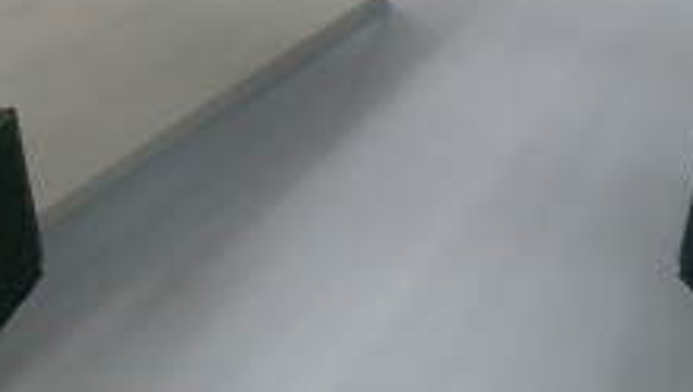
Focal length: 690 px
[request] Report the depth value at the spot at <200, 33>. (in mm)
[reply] It's about 321 millimetres away.
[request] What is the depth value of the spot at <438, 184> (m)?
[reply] It's 0.316 metres away.
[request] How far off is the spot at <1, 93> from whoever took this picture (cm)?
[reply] I'd estimate 27.0 centimetres.
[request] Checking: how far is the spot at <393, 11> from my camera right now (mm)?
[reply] It's about 395 millimetres away.
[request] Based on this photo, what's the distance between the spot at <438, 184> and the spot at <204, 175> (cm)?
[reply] About 10.6 centimetres, straight-line.
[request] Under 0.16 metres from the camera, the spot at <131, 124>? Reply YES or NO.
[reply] NO
